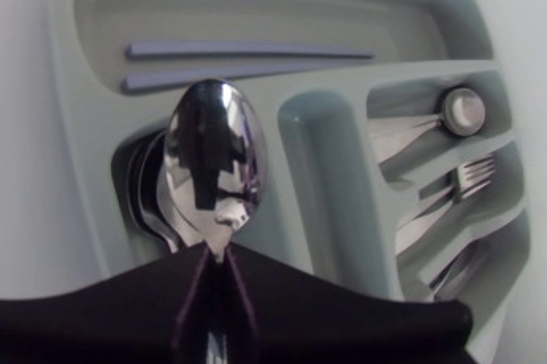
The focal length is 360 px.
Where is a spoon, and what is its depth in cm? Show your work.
Location: (216, 166)
Edge pixels: (165, 170), (265, 170)
Size in pixels = 265 - 165 = 100 px
True size ≈ 2.7 cm
Distance = focal length · true size / size in pixels = 360 · 2.7 / 100 = 9.7 cm
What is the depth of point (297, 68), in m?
0.20
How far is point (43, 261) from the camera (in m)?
0.13
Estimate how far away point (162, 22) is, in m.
0.17
